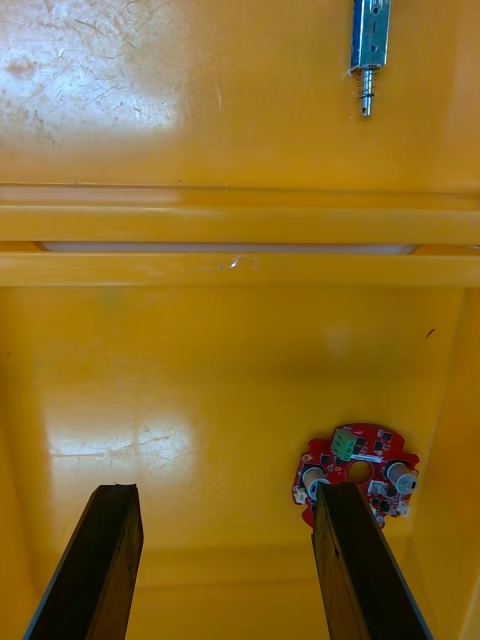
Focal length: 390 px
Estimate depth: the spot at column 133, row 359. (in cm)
24.8
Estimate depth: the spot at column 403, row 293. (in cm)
24.6
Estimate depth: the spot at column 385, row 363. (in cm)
26.1
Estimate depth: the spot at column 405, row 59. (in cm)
20.4
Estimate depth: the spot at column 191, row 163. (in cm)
21.4
